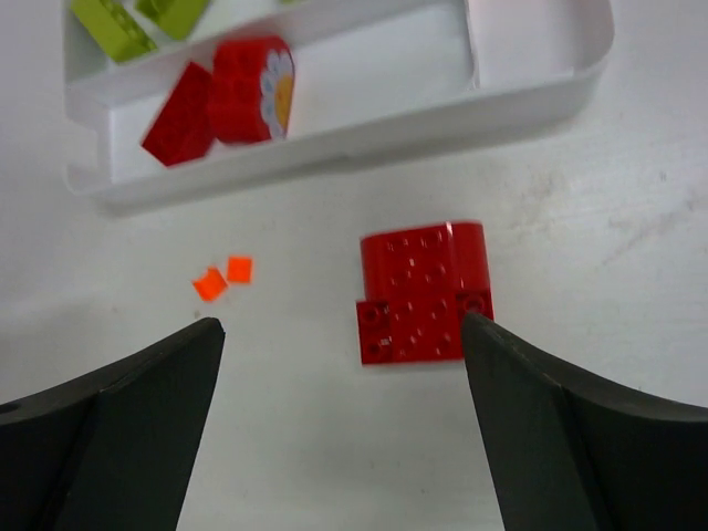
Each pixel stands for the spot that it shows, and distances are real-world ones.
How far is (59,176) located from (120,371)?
1.017 feet

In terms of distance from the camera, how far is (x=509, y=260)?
228 mm

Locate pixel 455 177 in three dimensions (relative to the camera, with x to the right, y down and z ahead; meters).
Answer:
(0.054, -0.050, 0.240)

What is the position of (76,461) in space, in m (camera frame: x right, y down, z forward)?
(-0.048, 0.033, 0.074)

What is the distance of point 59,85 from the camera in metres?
0.34

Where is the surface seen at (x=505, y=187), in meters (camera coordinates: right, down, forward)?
(0.079, -0.043, 0.232)

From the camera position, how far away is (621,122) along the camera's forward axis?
0.22 m

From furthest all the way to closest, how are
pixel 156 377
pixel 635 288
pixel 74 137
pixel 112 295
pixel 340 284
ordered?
pixel 74 137 → pixel 112 295 → pixel 340 284 → pixel 635 288 → pixel 156 377

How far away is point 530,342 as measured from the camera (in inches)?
8.74

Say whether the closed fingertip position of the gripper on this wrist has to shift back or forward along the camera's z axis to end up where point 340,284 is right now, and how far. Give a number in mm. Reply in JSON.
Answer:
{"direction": "forward", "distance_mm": 107}

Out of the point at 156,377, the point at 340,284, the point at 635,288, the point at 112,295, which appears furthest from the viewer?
the point at 112,295

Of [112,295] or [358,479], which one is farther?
[112,295]

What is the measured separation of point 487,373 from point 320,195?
17.0cm

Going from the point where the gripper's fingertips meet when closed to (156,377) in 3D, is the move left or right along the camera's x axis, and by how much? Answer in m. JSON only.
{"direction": "left", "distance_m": 0.042}

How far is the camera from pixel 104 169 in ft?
1.02

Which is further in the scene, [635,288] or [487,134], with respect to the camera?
[487,134]

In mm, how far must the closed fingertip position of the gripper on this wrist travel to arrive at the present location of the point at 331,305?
108

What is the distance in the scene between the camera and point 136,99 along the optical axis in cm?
30.9

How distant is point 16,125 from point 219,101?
9.15 inches

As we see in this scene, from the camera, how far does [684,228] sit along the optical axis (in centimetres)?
20.5

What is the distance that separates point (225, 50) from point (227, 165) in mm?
64

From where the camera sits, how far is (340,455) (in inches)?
9.77

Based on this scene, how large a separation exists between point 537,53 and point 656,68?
5.7cm

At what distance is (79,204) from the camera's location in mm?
325

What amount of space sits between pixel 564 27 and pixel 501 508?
0.23 m

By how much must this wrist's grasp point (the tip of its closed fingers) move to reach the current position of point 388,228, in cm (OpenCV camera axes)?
(2.4, -4.2, 10.0)

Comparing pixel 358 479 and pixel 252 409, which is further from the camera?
pixel 252 409
